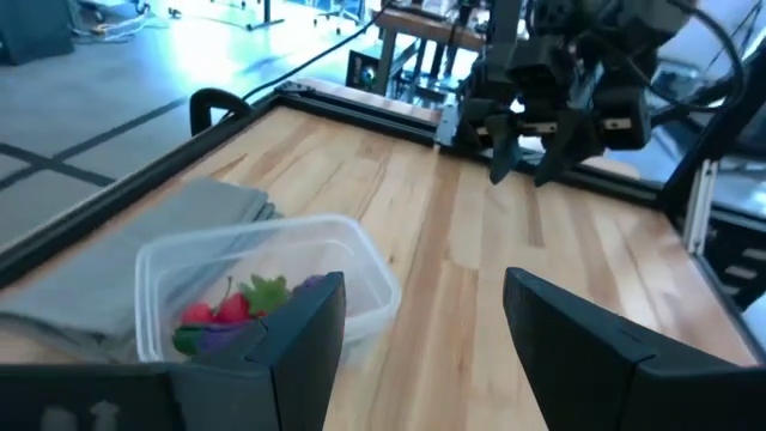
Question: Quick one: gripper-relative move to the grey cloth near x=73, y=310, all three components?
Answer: Left by 25.5 cm, down by 11.3 cm and forward by 15.9 cm

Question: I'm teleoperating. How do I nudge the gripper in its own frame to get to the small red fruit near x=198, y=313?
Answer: Left by 16.7 cm, down by 12.6 cm and forward by 17.6 cm

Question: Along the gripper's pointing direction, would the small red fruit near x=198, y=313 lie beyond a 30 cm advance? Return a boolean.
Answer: False

